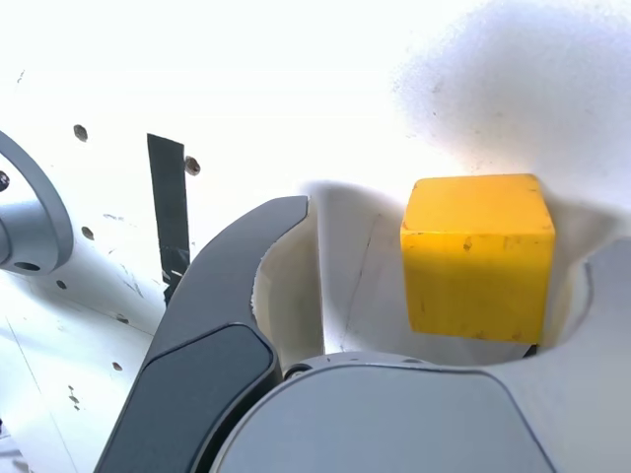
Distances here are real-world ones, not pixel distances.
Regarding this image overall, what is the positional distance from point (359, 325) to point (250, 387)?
0.449 feet

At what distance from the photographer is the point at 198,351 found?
2.77 inches

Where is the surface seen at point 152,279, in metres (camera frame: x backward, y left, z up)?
(-0.232, 0.097, -0.026)

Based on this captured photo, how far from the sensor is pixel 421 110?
0.133m

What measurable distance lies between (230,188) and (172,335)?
0.112 m

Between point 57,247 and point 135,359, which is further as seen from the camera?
point 135,359

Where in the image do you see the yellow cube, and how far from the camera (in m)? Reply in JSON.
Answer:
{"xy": [477, 254], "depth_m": 0.106}

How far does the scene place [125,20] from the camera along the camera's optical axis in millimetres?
152

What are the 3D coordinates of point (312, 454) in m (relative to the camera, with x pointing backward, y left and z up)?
(-0.051, 0.000, -0.029)

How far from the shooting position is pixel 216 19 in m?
0.140

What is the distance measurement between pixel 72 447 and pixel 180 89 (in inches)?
19.22

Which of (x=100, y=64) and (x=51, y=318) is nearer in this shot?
(x=100, y=64)

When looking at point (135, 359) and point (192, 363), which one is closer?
point (192, 363)

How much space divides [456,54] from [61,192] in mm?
217

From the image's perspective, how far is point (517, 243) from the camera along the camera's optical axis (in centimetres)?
10.1

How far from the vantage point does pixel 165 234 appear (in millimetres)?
208

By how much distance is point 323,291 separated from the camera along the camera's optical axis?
7.50 inches

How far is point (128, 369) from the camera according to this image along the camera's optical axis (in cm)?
30.3
